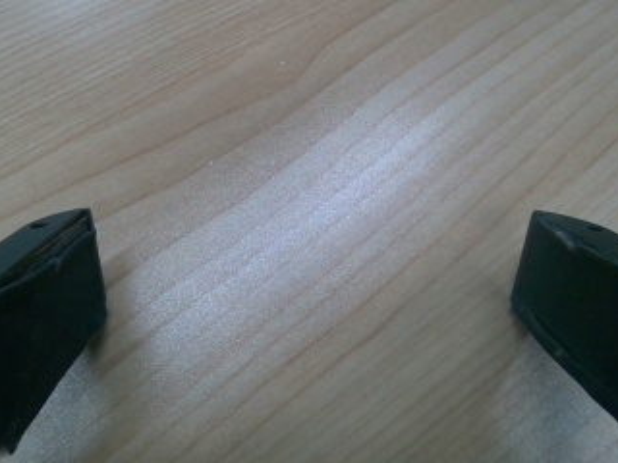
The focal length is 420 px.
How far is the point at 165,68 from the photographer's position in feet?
0.388

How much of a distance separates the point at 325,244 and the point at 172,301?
38 millimetres

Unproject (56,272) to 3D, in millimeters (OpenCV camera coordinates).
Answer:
(-41, 7, 65)

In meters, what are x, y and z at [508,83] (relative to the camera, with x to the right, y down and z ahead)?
(0.058, -0.043, 0.125)

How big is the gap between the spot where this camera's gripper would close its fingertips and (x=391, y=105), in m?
0.047

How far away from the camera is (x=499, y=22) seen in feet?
0.443

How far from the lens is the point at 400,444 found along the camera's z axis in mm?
84

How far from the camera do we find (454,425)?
0.086 meters

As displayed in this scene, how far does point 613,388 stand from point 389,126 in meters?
0.076

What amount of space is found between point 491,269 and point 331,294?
0.126 ft

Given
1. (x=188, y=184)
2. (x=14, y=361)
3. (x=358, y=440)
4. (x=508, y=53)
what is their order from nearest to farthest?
(x=14, y=361), (x=358, y=440), (x=188, y=184), (x=508, y=53)

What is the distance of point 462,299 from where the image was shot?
0.097 meters

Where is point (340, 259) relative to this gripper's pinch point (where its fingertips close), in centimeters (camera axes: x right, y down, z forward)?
(0.5, 0.0, -1.4)

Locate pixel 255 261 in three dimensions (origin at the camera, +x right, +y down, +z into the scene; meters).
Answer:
(-0.013, 0.007, 0.098)

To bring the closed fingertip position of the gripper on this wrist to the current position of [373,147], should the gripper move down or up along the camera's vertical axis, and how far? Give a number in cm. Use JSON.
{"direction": "up", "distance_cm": 2.9}

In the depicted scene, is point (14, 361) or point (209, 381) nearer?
point (14, 361)

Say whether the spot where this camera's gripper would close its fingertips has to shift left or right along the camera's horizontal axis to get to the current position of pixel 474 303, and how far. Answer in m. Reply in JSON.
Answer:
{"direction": "right", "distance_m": 0.035}

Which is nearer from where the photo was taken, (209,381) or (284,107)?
(209,381)

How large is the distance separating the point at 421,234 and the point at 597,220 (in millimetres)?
45

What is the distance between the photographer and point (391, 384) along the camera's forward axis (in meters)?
0.089

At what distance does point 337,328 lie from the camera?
0.093 meters

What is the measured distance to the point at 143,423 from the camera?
82mm

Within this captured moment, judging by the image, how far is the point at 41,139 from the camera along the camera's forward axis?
10.6 cm

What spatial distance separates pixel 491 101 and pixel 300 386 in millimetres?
94

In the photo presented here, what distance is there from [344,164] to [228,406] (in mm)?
64

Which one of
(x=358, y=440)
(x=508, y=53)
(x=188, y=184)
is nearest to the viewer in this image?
(x=358, y=440)
